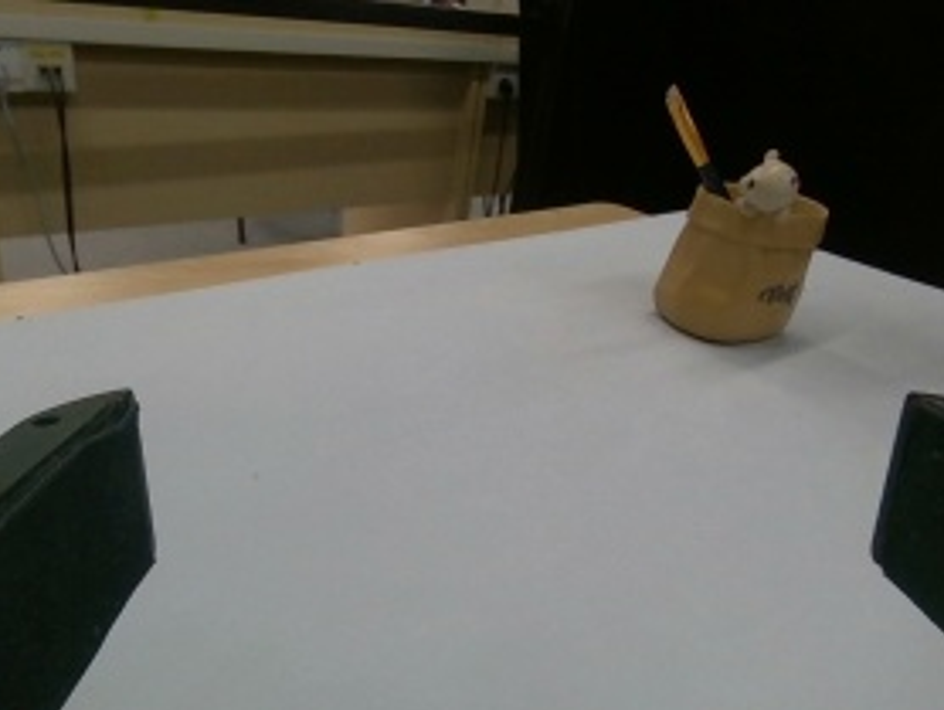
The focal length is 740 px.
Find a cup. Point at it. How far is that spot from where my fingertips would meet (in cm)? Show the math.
Where the fingertips would meet: at (499, 420), depth ≈ 11.2 cm
Cup: at (731, 280), depth ≈ 40.9 cm
Forward = object depth - fingertip depth = 40.9 - 11.2 = 29.7 cm
Right of the fingertips ≈ 15.6 cm
Down from the fingertips ≈ -7.3 cm
Distance = sqrt(forward^2 + right^2 + down^2) = sqrt(29.7^2 + 15.6^2 + (-7.3)^2) = 34.3 cm
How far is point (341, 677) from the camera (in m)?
0.199
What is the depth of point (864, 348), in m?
0.449
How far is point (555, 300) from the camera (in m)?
0.461
